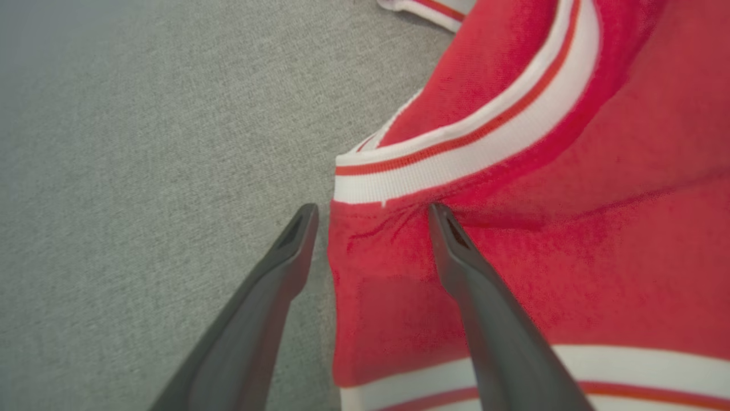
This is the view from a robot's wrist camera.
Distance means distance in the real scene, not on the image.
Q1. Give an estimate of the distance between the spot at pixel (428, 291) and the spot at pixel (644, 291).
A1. My estimate is 6.9 centimeters.

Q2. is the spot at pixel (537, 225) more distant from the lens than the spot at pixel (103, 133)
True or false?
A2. false

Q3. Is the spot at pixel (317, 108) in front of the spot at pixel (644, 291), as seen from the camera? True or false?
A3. false

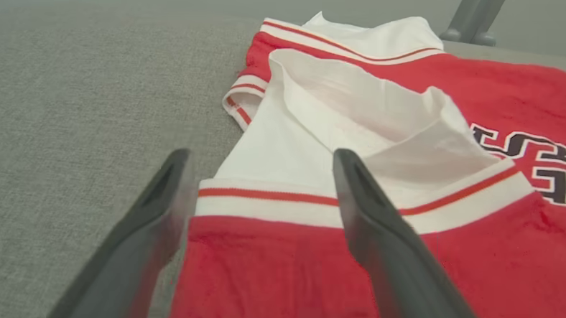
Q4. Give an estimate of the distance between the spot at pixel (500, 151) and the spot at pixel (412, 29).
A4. My estimate is 13.8 centimeters.

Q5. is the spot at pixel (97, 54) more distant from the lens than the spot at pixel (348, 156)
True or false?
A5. true

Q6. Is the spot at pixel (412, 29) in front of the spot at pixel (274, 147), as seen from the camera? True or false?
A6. false

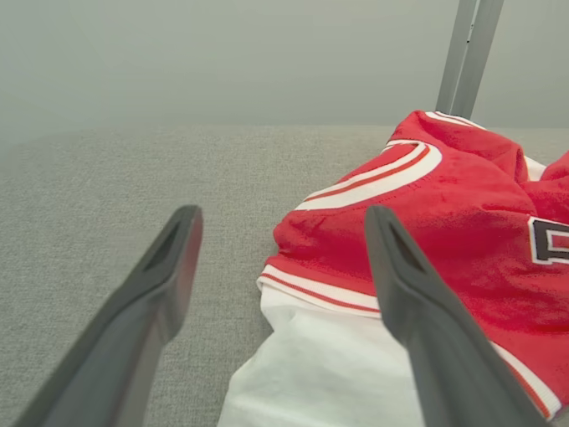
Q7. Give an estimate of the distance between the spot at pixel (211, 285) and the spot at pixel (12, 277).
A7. My estimate is 13.2 centimeters.

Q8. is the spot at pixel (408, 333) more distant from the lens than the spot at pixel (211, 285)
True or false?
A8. false

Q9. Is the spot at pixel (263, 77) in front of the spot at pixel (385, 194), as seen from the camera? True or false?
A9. false

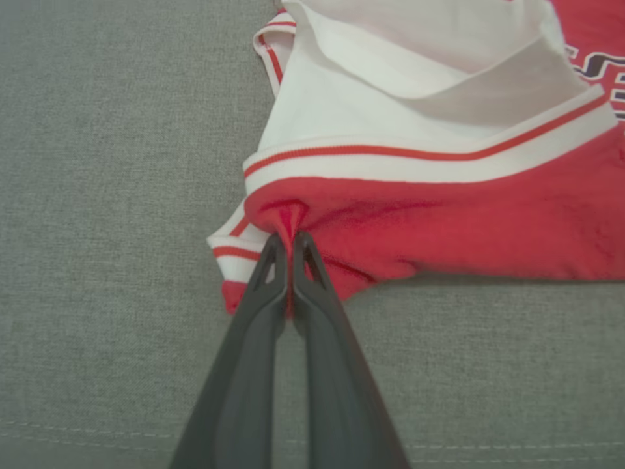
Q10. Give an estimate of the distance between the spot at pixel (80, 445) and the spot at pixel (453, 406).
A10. My estimate is 15.5 centimeters.

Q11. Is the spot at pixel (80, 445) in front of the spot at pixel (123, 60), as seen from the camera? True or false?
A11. true

